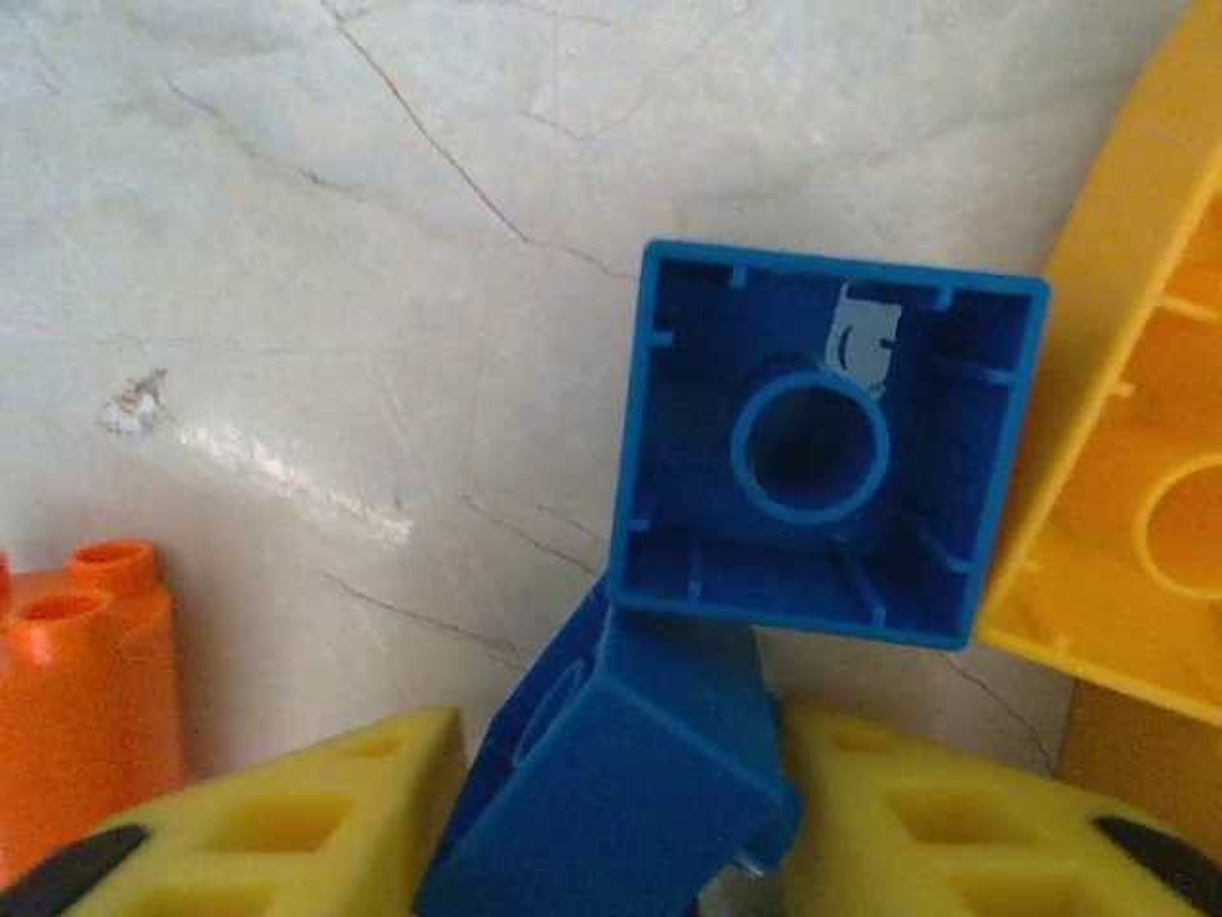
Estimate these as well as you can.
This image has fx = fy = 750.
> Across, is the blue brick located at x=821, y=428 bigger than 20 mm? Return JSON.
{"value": true}
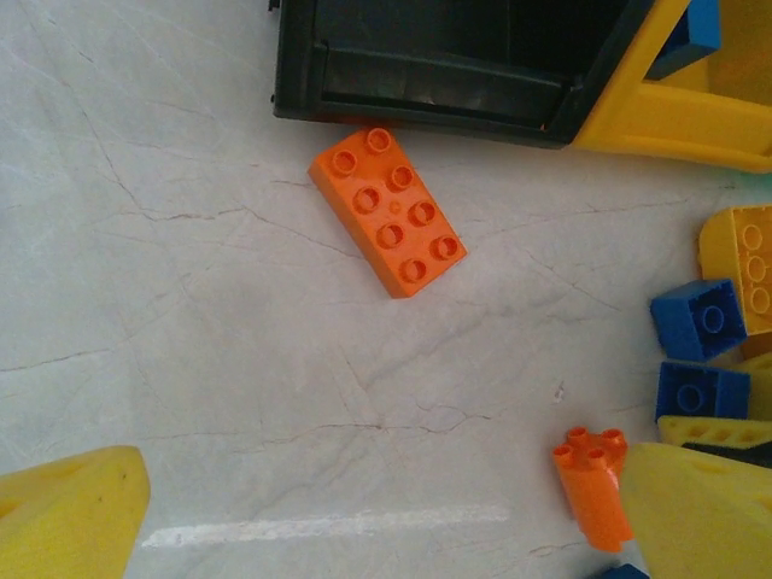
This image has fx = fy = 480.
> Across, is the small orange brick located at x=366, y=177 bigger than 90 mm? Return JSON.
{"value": false}
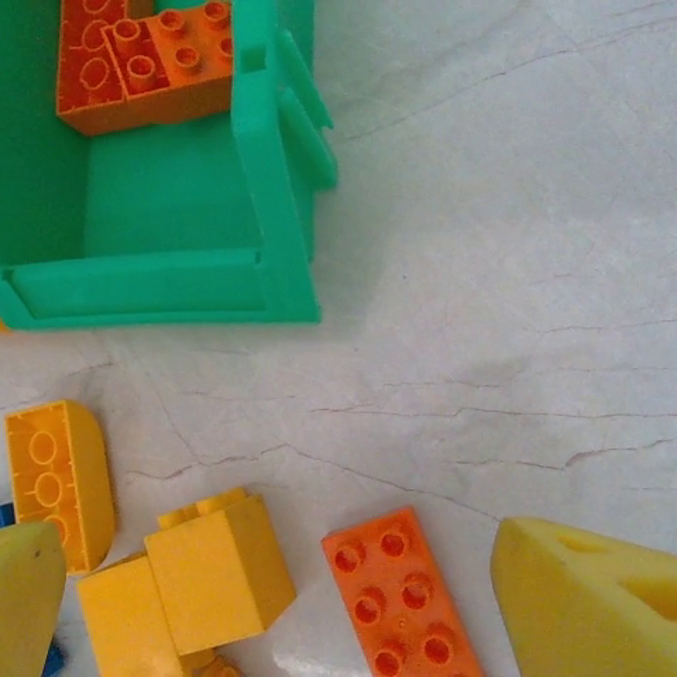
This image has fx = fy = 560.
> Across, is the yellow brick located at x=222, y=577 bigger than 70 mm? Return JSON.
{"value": false}
